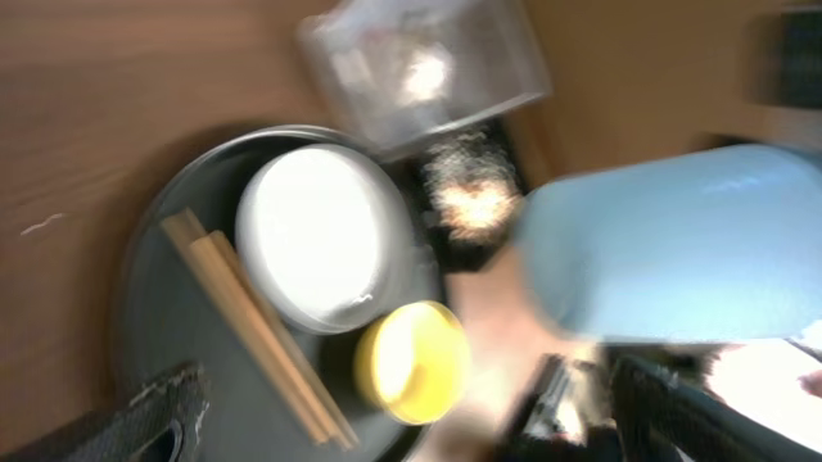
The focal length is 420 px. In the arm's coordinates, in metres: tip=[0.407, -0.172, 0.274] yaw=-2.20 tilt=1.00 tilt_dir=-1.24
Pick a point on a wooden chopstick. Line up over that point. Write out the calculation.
Wooden chopstick: pixel (184, 232)
Where the gripper would land: (143, 363)
Offset right in the picture ~ 0.012 m
Offset up in the picture ~ 0.102 m
Picture right, in the arm's axes = (cos(yaw), sin(yaw)) = (cos(-2.20), sin(-2.20)) = (-0.589, -0.808)
Picture up, in the arm's axes = (-sin(yaw), cos(yaw)) = (0.808, -0.589)
Move = offset right * picture right + offset up * picture up = 0.012 * (-0.589, -0.808) + 0.102 * (0.808, -0.589) = (0.075, -0.070) m
New position = tip + move = (0.407, -0.172) + (0.075, -0.070) = (0.482, -0.242) m
Length of the move = sqrt(0.075**2 + (-0.070)**2) = 0.103 m
Lined up to begin with (within 0.02 m)? 0.103 >= 0.02, so no
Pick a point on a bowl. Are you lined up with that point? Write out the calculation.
Bowl: pixel (412, 359)
Where the gripper would land: (143, 363)
Offset right in the picture ~ 0.275 m
Offset up in the picture ~ 0.007 m
Picture right, in the arm's axes = (cos(yaw), sin(yaw)) = (cos(-2.20), sin(-2.20)) = (-0.589, -0.808)
Picture up, in the arm's axes = (-sin(yaw), cos(yaw)) = (0.808, -0.589)
Move = offset right * picture right + offset up * picture up = 0.275 * (-0.589, -0.808) + 0.007 * (0.808, -0.589) = (-0.156, -0.226) m
New position = tip + move = (0.407, -0.172) + (-0.156, -0.226) = (0.251, -0.398) m
Length of the move = sqrt((-0.156)**2 + (-0.226)**2) = 0.275 m
Lined up (within 0.02 m)? 0.275 >= 0.02, so no
